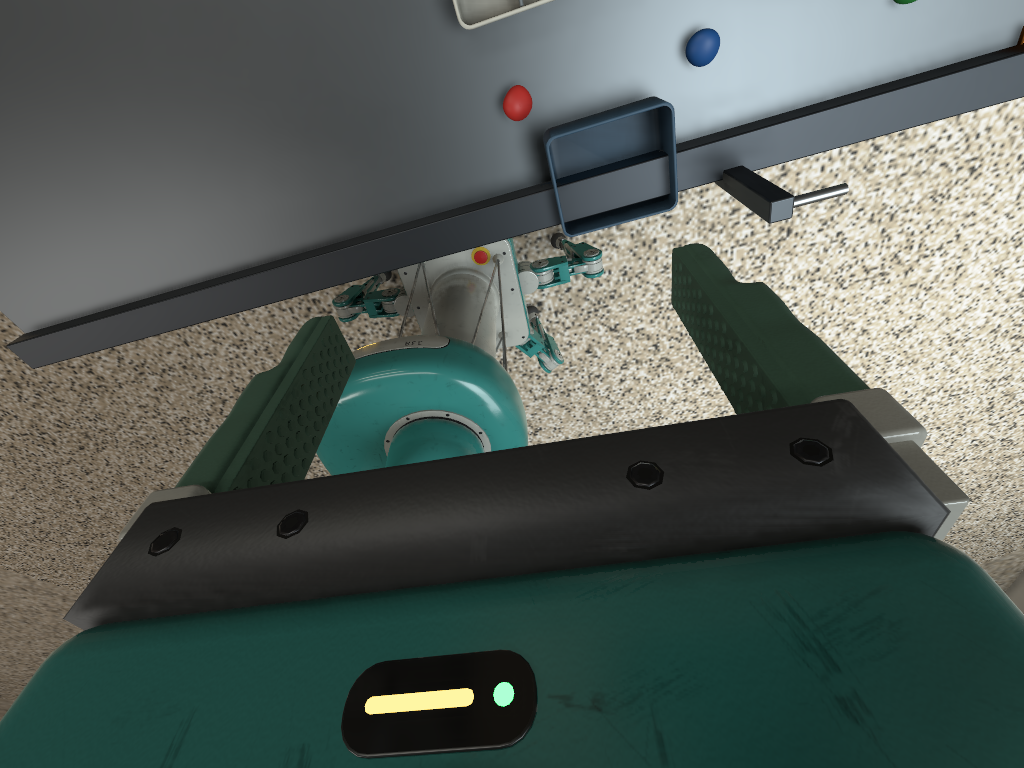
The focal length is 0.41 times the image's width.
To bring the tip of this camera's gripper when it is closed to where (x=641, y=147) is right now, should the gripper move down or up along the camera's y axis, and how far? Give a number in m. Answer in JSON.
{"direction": "up", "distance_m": 0.221}

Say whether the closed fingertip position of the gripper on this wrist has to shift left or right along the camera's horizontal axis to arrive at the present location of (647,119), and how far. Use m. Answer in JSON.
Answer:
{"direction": "right", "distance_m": 0.140}

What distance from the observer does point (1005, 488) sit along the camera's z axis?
7.101 ft

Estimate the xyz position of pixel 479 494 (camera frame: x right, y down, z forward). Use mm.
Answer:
(-5, 15, 63)

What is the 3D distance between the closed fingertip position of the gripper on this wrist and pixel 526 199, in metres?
0.366

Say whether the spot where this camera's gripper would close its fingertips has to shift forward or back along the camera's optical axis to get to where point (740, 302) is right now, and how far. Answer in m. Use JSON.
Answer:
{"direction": "back", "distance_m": 0.044}

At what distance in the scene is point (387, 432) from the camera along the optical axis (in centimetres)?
71.1

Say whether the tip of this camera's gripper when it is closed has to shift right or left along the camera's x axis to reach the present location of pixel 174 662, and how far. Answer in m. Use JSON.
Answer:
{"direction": "left", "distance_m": 0.035}

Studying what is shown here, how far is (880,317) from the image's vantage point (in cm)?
156.5

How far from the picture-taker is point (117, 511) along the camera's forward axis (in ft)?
7.165

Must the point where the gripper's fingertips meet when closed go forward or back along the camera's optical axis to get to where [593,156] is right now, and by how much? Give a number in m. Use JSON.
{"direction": "forward", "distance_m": 0.324}

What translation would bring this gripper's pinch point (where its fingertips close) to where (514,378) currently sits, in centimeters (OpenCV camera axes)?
(1.3, 0.4, 156.0)

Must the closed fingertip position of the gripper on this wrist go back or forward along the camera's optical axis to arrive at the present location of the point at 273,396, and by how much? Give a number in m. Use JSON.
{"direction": "back", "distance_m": 0.032}

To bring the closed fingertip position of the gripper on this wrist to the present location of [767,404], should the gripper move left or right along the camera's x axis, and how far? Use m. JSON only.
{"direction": "right", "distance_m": 0.054}

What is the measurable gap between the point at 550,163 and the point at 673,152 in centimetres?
11.8

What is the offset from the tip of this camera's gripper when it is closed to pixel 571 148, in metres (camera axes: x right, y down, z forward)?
(0.066, -0.220, 0.319)

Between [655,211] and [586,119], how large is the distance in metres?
0.113

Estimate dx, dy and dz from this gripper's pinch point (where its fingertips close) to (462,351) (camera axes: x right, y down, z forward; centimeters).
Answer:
(-7.3, -2.5, 54.7)

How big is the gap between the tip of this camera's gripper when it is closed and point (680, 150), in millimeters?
402

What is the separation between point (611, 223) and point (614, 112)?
0.101 meters
